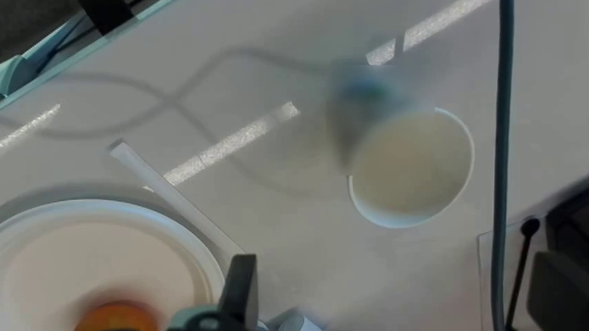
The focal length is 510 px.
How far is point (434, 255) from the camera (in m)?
0.540
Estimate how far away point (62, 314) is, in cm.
46.2
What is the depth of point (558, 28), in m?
0.436
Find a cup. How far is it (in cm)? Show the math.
Location: (404, 143)
Edge pixels: (342, 166), (467, 129)
Span in the image = sqrt((467 - 342)**2 + (166 - 129)**2) = 130 px
Real span ~ 8.5 cm
Depth = focal length * real span / span in the image = 510 * 8.5 / 130 = 33.3 cm
